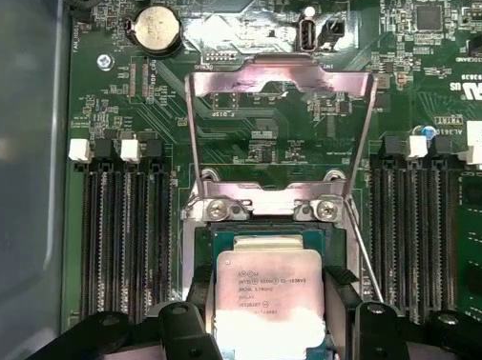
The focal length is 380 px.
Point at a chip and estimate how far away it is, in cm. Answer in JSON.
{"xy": [428, 13], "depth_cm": 17.1}
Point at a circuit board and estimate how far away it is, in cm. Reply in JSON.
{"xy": [451, 82], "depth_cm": 17.0}
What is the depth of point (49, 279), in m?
0.156
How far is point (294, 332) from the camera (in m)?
0.151
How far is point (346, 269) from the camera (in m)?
0.162
